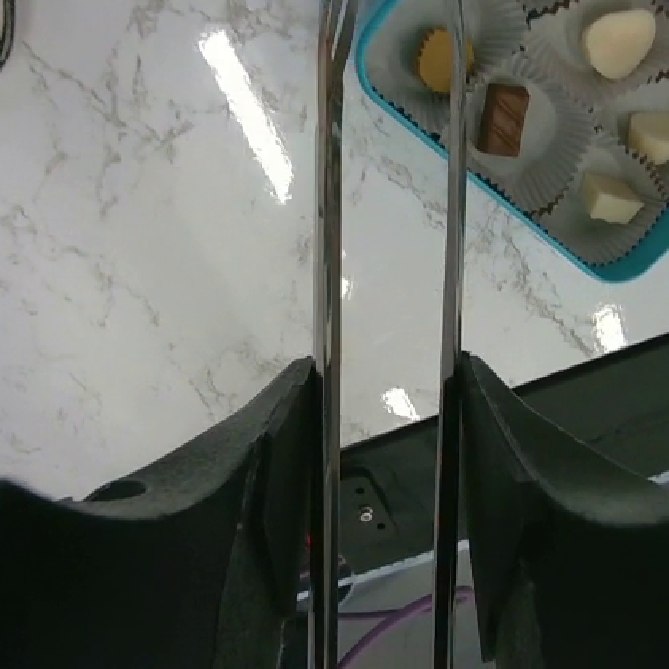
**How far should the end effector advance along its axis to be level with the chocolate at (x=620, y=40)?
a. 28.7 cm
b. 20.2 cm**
b.

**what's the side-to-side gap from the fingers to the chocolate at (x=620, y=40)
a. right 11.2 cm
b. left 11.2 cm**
a.

